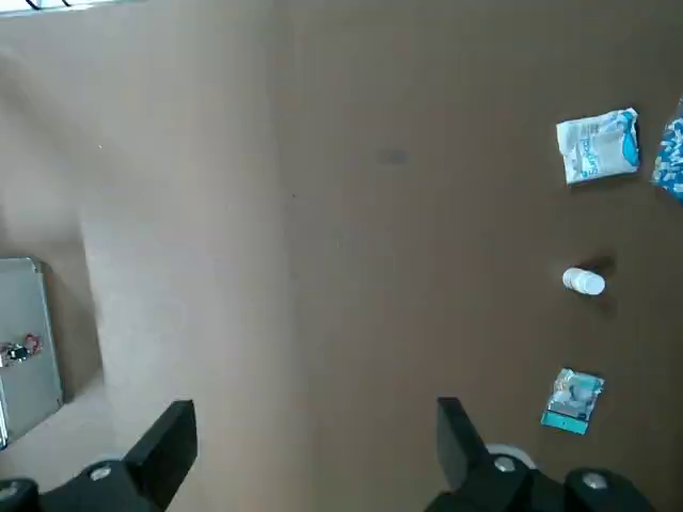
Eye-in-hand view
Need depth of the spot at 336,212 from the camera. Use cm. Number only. 62.1
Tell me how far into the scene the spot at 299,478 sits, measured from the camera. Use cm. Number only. 67.9
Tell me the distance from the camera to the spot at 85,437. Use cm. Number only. 67.5
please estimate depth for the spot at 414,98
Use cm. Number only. 59.9
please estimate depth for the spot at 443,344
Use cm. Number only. 64.6
